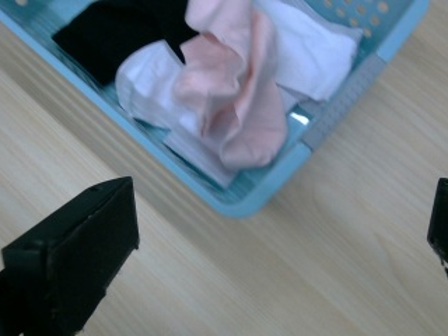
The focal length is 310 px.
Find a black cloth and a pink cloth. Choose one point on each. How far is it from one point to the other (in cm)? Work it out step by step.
Black cloth: at (116, 25), depth ≈ 28.0 cm
Pink cloth: at (238, 79), depth ≈ 23.8 cm
Gap across the image ≈ 13.1 cm
Depth gap = 28.0 - 23.8 = 4.2 cm
Total distance = sqrt(gap across the image^2 + depth gap^2) = sqrt(13.1^2 + 4.2^2) = 13.8 cm
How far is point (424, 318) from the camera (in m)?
0.251
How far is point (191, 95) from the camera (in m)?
0.264
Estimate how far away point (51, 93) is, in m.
0.279
